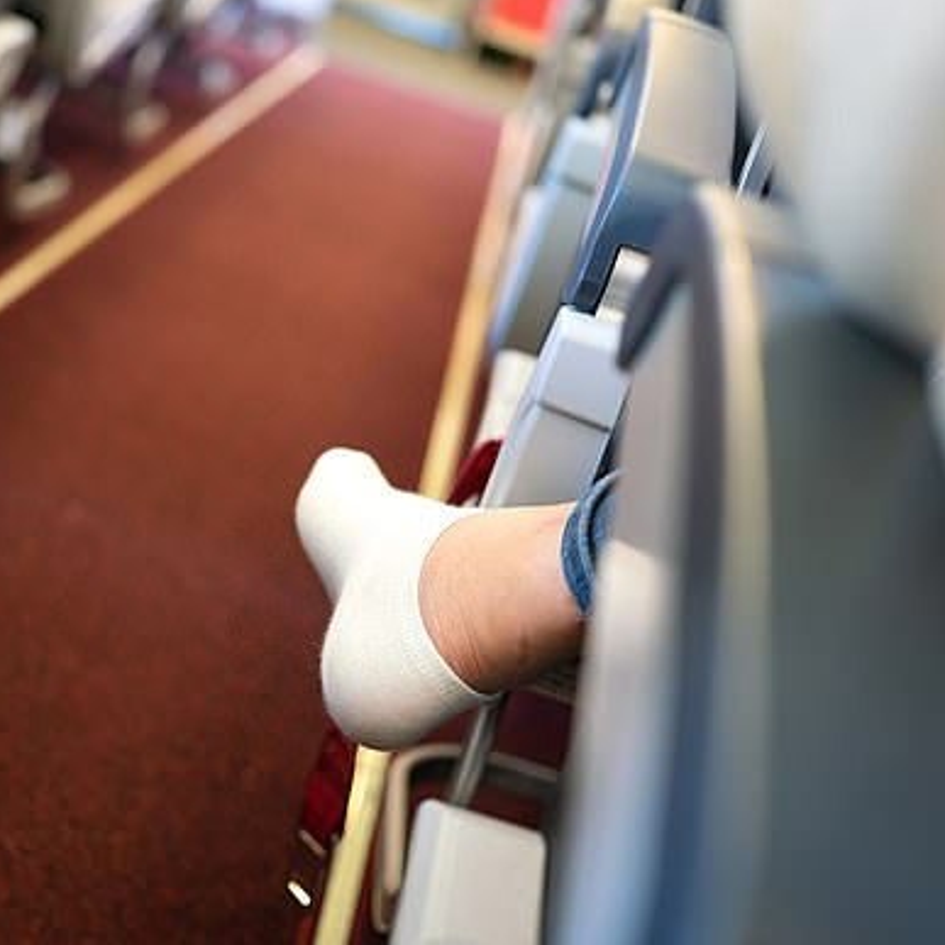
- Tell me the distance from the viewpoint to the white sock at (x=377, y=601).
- around 137.1 centimeters
